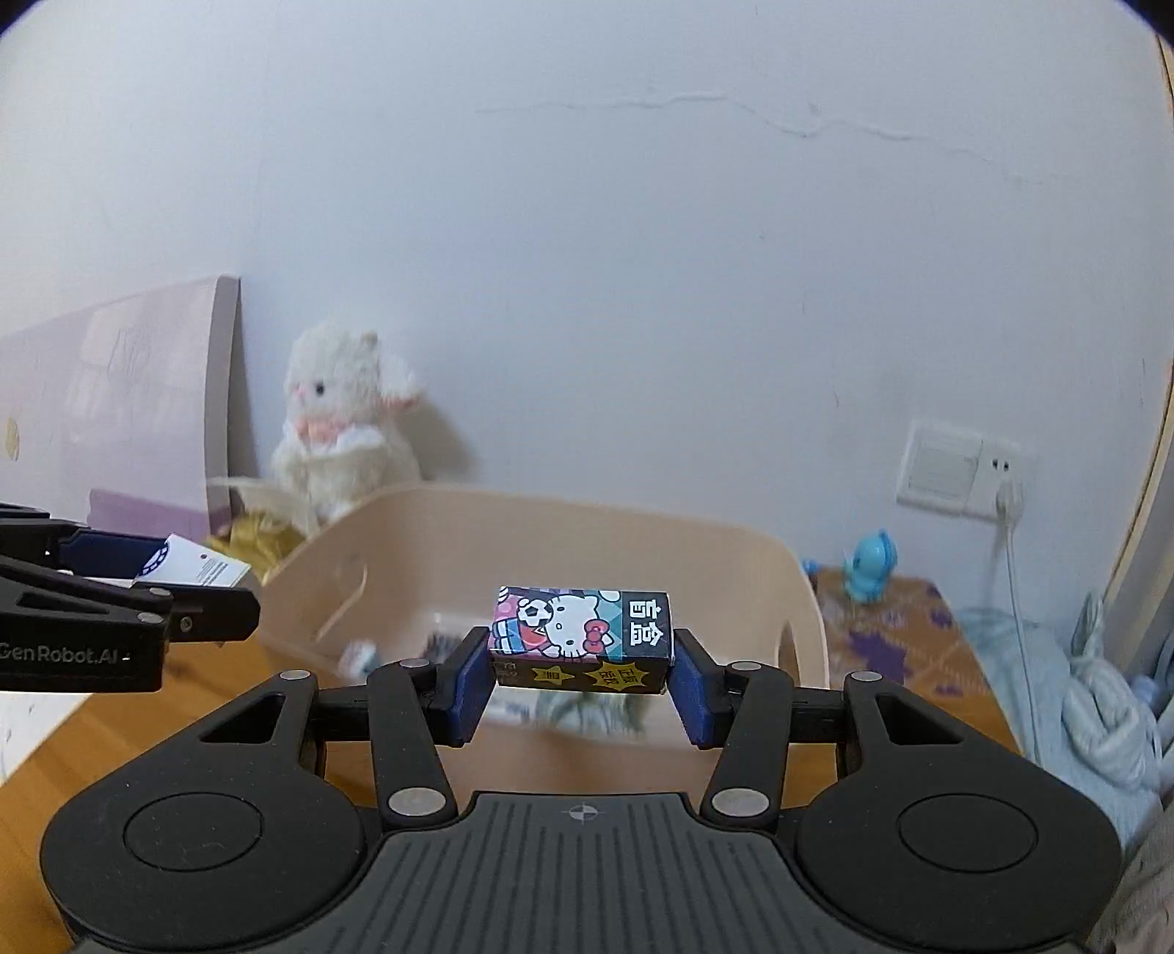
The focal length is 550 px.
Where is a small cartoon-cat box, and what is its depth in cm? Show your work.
Position in the image: (584, 635)
Endpoints: (490, 636), (674, 644)
Span in pixels = sqrt((674 - 490)**2 + (644 - 636)**2) = 184 px
Real span ~ 4.4 cm
Distance from the camera = focal length * real span / span in pixels = 550 * 4.4 / 184 = 13.2 cm
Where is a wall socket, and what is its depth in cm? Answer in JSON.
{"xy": [958, 470], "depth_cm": 47.7}
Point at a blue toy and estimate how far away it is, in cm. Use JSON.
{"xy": [870, 562], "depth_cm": 47.6}
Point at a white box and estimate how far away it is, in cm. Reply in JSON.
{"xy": [195, 569], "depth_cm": 16.8}
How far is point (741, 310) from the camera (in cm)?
46.8
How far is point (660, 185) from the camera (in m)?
0.432
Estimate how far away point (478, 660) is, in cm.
11.6
